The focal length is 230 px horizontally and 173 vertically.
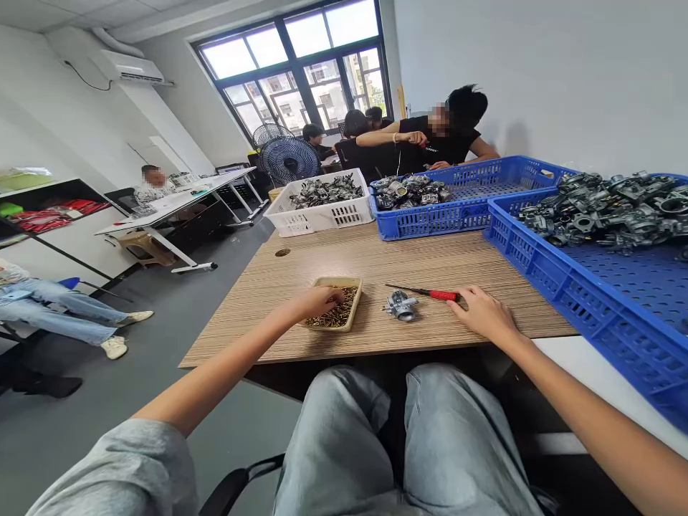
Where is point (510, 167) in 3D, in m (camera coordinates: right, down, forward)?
(0.672, -0.481, 0.869)

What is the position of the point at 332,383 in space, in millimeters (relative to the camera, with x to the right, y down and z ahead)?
(-30, 435, 601)

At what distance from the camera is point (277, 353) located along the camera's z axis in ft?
1.488

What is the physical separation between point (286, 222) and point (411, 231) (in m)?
0.504

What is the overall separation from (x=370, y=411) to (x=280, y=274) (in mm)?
533

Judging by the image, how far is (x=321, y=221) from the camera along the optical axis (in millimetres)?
905

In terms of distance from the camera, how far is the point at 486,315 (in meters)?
0.391

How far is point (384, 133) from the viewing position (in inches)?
46.19

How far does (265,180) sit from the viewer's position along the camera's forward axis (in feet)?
13.561

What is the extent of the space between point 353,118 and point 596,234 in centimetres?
193.4

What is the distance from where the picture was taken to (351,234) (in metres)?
0.892

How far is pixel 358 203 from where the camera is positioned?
2.830ft

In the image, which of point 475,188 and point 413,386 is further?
point 475,188

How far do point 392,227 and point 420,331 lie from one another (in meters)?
0.419

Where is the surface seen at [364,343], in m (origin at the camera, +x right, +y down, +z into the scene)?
(0.042, 0.224, 0.451)

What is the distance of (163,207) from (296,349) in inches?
95.01

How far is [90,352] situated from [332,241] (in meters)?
2.308

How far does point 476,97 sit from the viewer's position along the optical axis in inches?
36.64

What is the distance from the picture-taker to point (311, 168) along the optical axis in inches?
68.63
